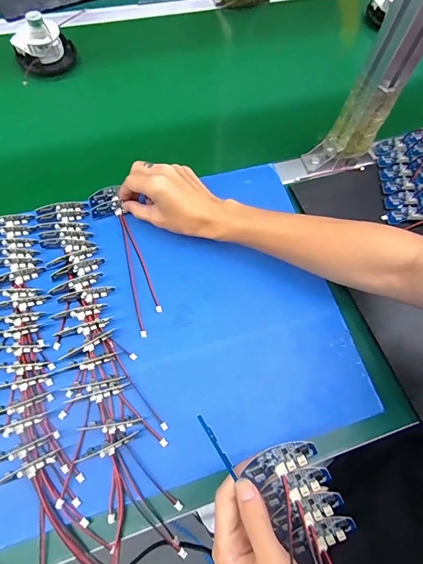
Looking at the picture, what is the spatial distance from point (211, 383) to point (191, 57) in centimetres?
71.7

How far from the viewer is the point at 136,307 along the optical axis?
404 mm

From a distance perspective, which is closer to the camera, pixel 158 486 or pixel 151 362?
pixel 158 486

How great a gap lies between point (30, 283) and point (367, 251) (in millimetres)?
381

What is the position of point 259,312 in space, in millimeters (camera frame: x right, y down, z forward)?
(58, 38, 412)

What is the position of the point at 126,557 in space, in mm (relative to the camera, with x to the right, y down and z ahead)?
(-91, 293, 361)

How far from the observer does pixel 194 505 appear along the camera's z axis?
0.332m

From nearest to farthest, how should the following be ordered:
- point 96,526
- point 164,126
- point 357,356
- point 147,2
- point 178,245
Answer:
point 96,526, point 357,356, point 178,245, point 147,2, point 164,126

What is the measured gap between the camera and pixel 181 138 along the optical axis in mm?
866

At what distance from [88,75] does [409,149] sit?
657mm

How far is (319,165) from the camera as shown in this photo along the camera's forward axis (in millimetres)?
513

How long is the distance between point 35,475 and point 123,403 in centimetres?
10.0

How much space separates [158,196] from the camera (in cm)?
38.5

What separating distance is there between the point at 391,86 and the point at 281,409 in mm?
394

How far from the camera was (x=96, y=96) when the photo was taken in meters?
0.764

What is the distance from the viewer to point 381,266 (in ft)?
1.112

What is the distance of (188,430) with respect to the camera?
0.356 m

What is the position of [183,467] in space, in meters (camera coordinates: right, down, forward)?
(-0.028, 0.186, 0.341)

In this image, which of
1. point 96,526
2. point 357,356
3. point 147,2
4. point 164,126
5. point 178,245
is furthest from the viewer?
point 164,126

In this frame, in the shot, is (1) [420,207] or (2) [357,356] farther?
(1) [420,207]

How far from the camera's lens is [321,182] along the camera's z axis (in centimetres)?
49.5

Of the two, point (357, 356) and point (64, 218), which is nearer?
point (357, 356)

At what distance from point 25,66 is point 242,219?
0.483 m
